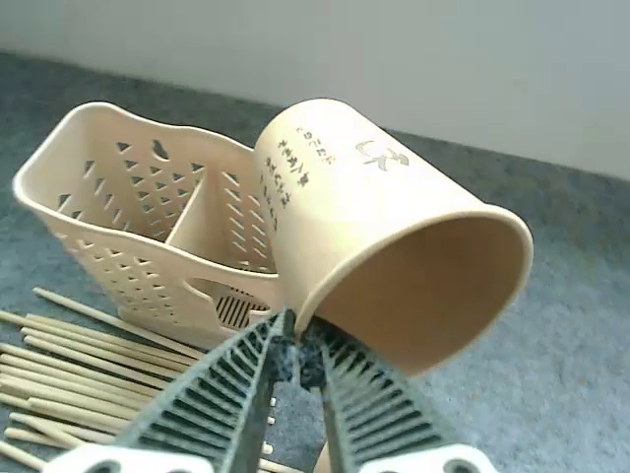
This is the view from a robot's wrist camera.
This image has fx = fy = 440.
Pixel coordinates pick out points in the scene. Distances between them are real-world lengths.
Measured point to point, the spot at (538, 435) and the spot at (41, 404) are 35.1 centimetres apart.
Comparing the spot at (537, 101) and the spot at (141, 340), the more distant object is the spot at (537, 101).
From the camera's viewpoint, the closer of the spot at (41, 404) and the spot at (148, 130) is the spot at (148, 130).
